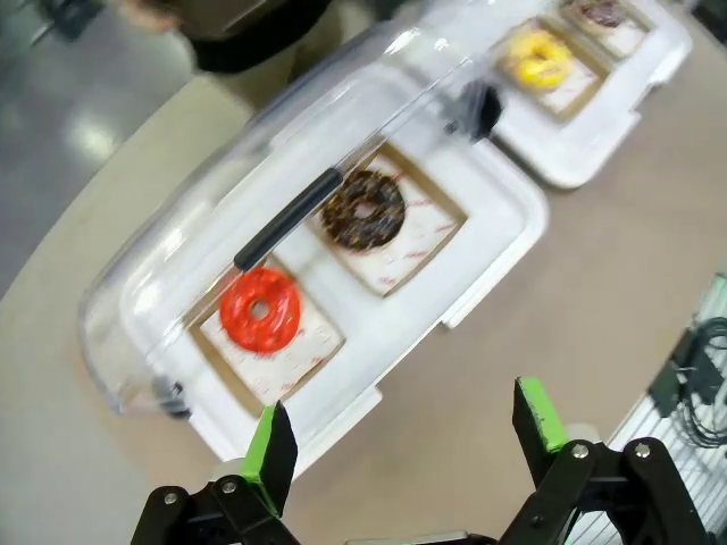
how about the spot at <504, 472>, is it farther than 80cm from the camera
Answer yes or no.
No
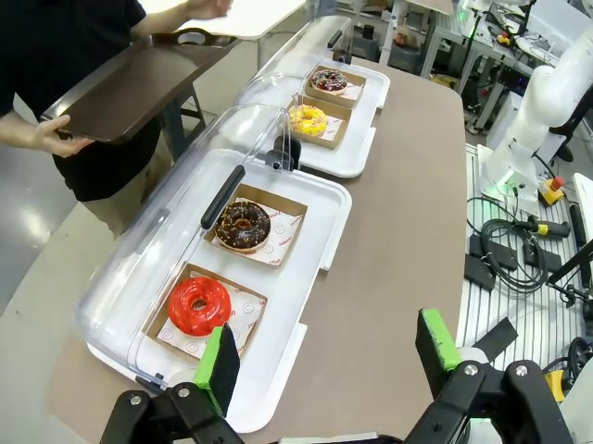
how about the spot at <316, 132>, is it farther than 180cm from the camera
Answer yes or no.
No
